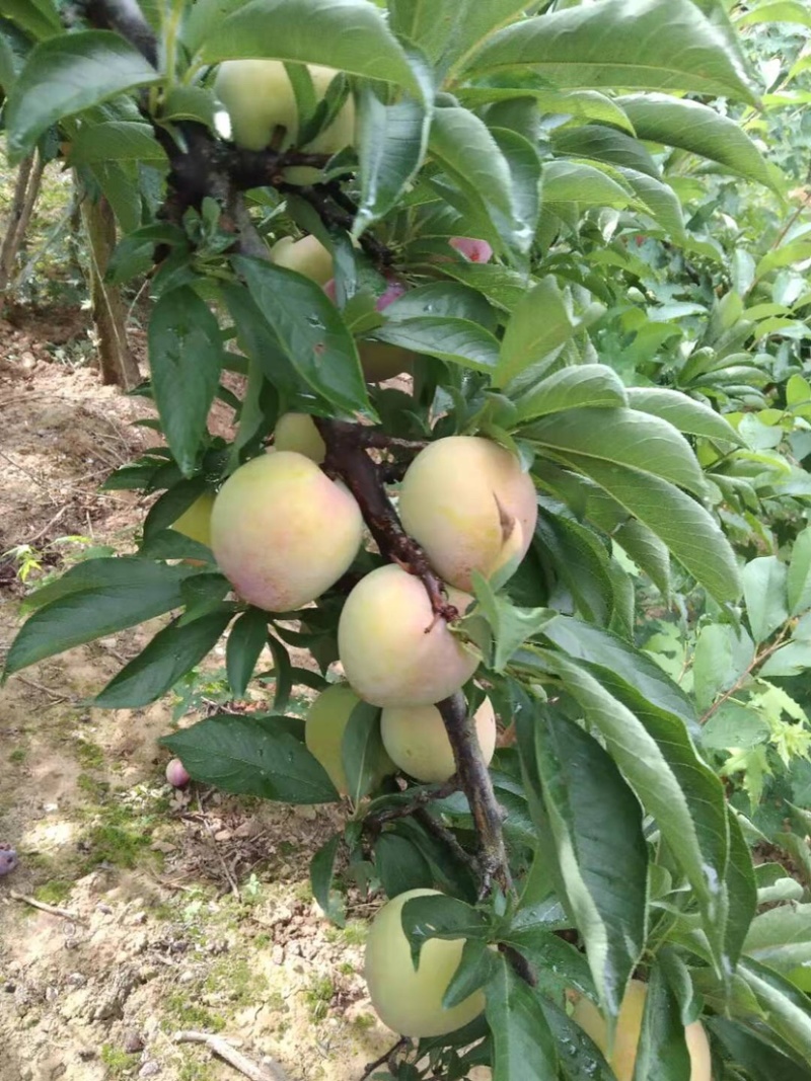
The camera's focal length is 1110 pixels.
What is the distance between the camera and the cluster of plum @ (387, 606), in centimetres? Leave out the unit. 37.0
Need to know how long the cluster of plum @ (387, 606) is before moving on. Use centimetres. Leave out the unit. 33.6
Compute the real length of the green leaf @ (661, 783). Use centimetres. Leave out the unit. 11.1
